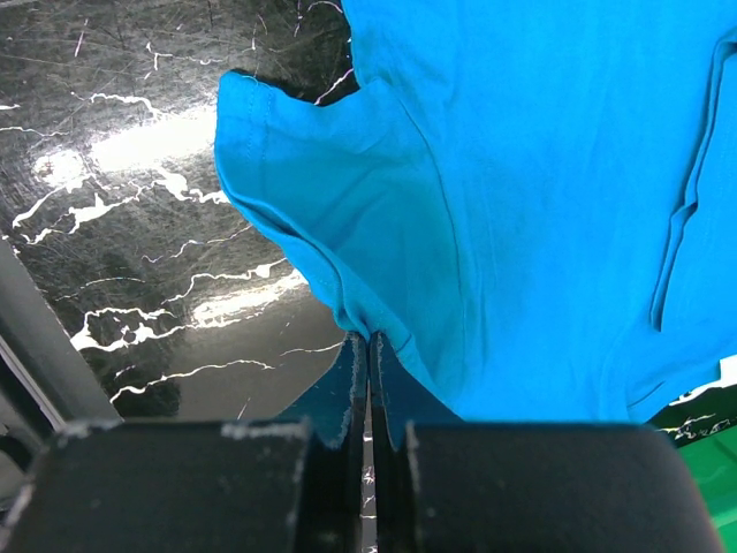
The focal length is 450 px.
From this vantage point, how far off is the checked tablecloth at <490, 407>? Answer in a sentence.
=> I can't tell, because I don't see any checked tablecloth.
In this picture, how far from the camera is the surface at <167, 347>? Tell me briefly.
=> 0.234 metres from the camera.
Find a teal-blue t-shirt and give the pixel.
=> <541, 173>
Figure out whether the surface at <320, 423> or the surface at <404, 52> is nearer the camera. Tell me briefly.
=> the surface at <320, 423>
